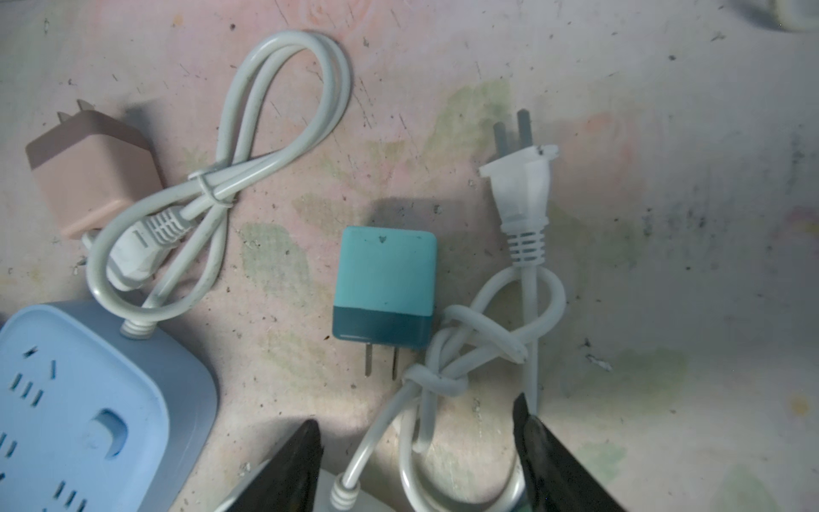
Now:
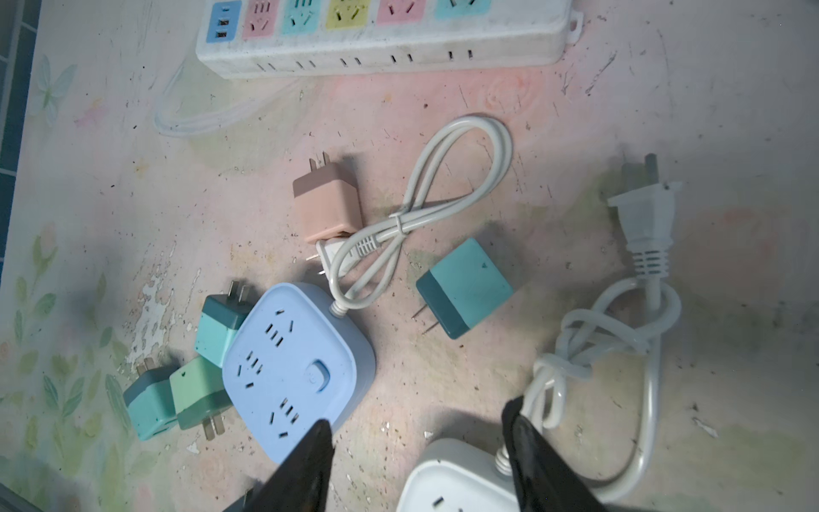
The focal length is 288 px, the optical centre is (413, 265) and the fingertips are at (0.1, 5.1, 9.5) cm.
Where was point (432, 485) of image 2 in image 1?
out of view
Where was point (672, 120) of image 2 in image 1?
[522, 19]
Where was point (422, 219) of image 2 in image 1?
[241, 177]
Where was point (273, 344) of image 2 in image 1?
[27, 404]
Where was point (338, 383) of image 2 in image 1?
[141, 436]
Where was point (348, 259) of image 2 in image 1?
[140, 251]
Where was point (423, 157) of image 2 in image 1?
[234, 93]
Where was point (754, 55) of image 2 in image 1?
out of view
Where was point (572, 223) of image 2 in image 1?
[434, 157]
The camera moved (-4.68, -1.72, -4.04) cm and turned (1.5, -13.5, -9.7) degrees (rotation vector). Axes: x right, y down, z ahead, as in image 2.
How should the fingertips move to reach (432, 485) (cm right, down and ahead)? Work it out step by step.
Same point in image 1: out of view, so can't triangulate
Estimated depth ~ 16.1 cm
Right of the camera ~ 1.1 cm
Down from the camera ~ 11.5 cm
From the fingertips = (right, down, depth) - fingertips = (1.1, 11.5, 16.1) - (0.1, 5.1, 9.5) = (1.0, 6.4, 6.6) cm
Between the fingers? no
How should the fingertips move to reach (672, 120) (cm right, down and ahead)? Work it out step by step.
Same point in image 1: (522, 19)
Lens distortion: small
Corrected for the turn = (522, 19) rotated by (-1.5, 13.5, 9.7) degrees = (652, 27)
Shift in y = 27 - 120 = -93 px
Pixels from centre = 27 - 265 = -238 px
Depth = (focal length * move down - pixels from centre * move ahead) / shift = (288 * (-1.72) - (-238) * (-4.04)) / (-93) = (-495.36 - 961.52) / (-93) = -1456.88 / (-93) = 15.7 cm
Right of the camera ~ 14.2 cm
Down from the camera ~ -7.4 cm
From the fingertips = (right, down, depth) - fingertips = (14.2, -7.4, 15.7) - (0.1, 5.1, 9.5) = (14.1, -12.5, 6.2) cm
Between the fingers? no
